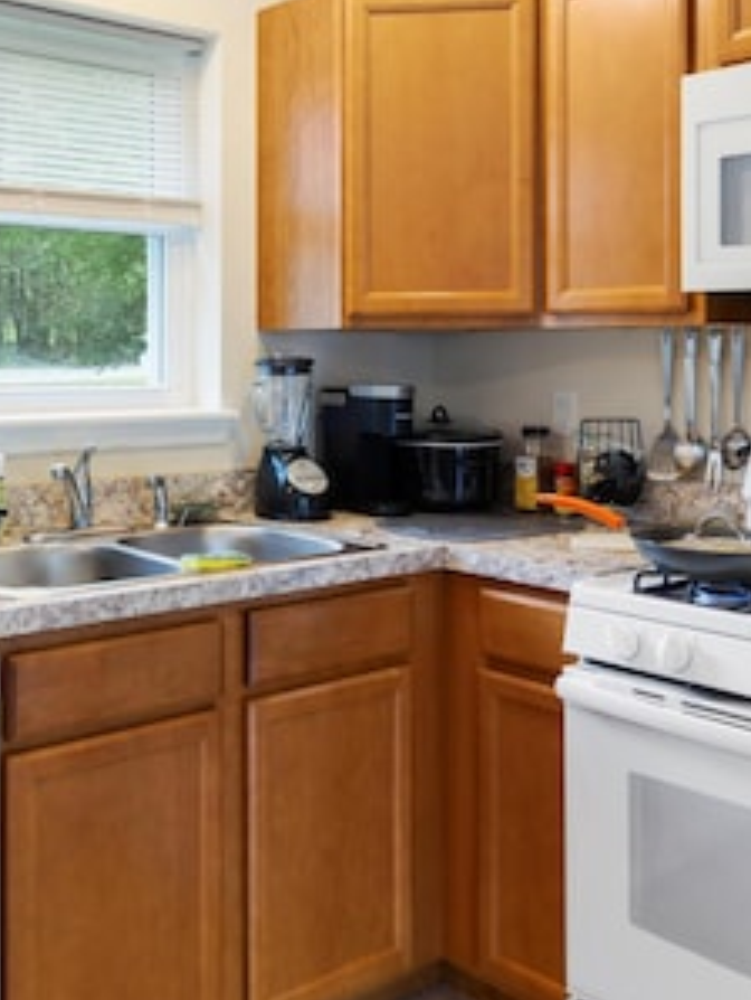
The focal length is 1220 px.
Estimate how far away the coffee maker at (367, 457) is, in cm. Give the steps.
Endpoints: (367, 383), (367, 514)
Physical size ≈ 30.7 cm
Apparent size = 514 − 383 = 131 px
Depth = focal length × physical size ÷ apparent size = 1220 × 30.7 ÷ 131 = 285.9 cm
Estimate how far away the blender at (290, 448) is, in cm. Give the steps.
Endpoints: (289, 355), (292, 520)
Physical size ≈ 38.4 cm
Apparent size = √((292 − 289)² + (520 − 355)²) = 165 px
Depth = focal length × physical size ÷ apparent size = 1220 × 38.4 ÷ 165 = 283.9 cm
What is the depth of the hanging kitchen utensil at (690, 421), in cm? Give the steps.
Endpoints: (696, 332), (687, 475)
Physical size ≈ 32.1 cm
Apparent size = √((696 − 687)² + (475 − 332)²) = 143 px
Depth = focal length × physical size ÷ apparent size = 1220 × 32.1 ÷ 143 = 273.9 cm
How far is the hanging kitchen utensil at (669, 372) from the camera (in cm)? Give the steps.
Endpoints: (671, 330), (660, 480)
Physical size ≈ 34.2 cm
Apparent size = √((671 − 660)² + (480 − 330)²) = 150 px
Depth = focal length × physical size ÷ apparent size = 1220 × 34.2 ÷ 150 = 278.2 cm
